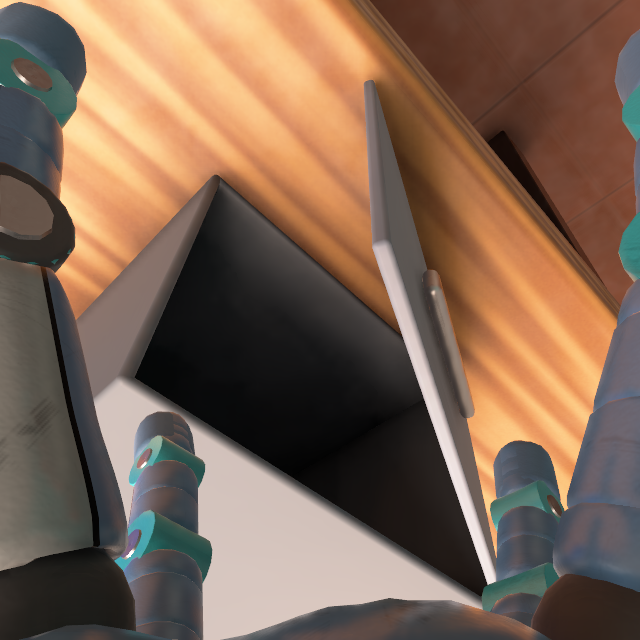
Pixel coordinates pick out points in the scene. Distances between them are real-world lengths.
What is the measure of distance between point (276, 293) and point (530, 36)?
806mm

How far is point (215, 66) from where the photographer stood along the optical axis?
11.88 inches

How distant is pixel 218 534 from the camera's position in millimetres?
258

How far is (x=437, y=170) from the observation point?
1.090 ft

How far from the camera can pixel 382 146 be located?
232mm

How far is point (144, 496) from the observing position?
124mm

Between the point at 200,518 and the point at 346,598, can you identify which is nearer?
the point at 200,518

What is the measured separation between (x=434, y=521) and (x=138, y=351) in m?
0.239

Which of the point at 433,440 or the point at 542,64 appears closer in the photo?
the point at 433,440

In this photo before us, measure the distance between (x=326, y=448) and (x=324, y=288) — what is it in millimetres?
170

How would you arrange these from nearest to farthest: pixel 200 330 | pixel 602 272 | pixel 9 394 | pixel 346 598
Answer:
1. pixel 9 394
2. pixel 346 598
3. pixel 200 330
4. pixel 602 272

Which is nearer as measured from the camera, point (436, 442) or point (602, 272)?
point (436, 442)

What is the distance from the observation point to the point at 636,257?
0.201ft

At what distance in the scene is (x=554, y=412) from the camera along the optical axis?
455mm

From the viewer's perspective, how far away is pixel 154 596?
9.8cm

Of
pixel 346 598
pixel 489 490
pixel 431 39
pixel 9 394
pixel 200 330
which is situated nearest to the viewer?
pixel 9 394

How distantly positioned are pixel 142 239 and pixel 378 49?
0.190 m

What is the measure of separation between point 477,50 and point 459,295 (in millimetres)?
733

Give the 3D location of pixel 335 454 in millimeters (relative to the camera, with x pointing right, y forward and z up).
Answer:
(13, 485, -117)

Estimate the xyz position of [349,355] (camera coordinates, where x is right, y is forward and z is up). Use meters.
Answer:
(0.022, 0.419, -0.027)

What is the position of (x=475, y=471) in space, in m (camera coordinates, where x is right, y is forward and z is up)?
(0.092, 0.330, -0.090)

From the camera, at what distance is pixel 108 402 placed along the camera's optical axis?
206mm

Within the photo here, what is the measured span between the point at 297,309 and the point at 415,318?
217 mm
